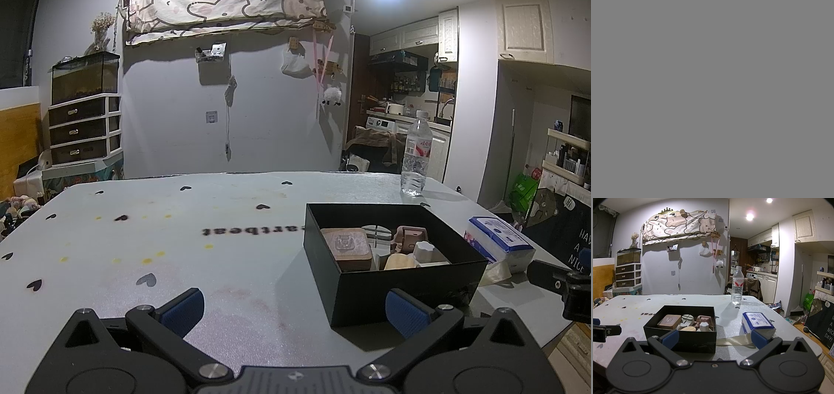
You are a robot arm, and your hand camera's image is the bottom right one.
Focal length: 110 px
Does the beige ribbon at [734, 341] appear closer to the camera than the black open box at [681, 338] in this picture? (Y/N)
N
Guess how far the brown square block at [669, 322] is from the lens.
about 33.1 cm
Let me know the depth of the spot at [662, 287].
about 130.9 cm
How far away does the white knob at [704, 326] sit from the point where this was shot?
about 33.4 cm
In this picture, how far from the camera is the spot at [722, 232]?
about 116.7 cm
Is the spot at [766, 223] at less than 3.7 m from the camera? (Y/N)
Y
